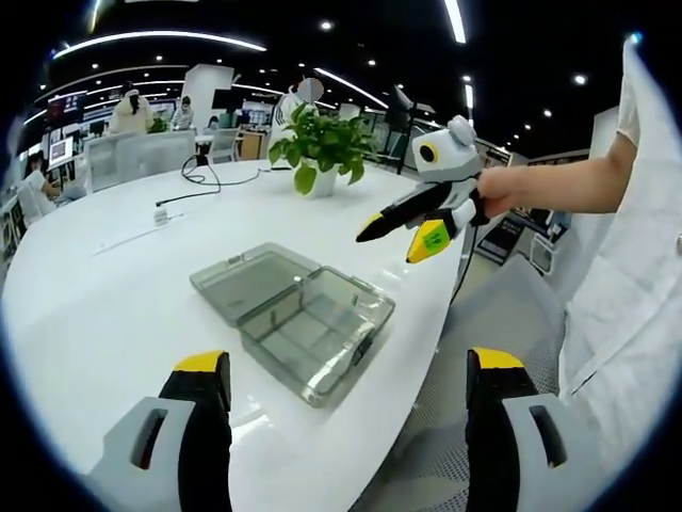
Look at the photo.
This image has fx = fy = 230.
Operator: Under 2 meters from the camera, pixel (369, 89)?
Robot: no
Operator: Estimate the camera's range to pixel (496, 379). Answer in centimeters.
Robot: 6.9 centimeters
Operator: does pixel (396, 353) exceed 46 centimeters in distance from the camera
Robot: no
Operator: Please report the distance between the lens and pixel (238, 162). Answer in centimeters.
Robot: 108.1 centimeters
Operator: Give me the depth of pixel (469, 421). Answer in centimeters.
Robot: 6.3 centimeters
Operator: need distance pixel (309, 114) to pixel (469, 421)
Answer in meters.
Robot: 0.808 meters
